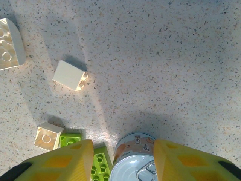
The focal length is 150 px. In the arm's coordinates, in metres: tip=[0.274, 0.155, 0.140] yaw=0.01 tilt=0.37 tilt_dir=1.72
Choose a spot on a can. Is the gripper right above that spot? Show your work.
Can: at (137, 165)
Going straight down, the gripper lands at: (127, 106)
Gap right in the image ≈ 0.013 m
Gap up in the image ≈ -0.058 m
Image right, in the arm's axes = (cos(yaw), sin(yaw)) = (cos(0.01), sin(0.01)) = (1.000, 0.010)
Image up, in the arm's axes = (-sin(yaw), cos(yaw)) = (-0.010, 1.000)
Move = gap right × image right + gap up × image up = 0.013 × (1.000, 0.010) + (-0.058) × (-0.010, 1.000) = (0.014, -0.058) m
New position = tip + move = (0.274, 0.155) + (0.014, -0.058) = (0.288, 0.097) m
Length of the move = √(0.014² + (-0.058)²) = 0.060 m
Lined up (within 0.02 m)? 0.060 ≥ 0.02, so no
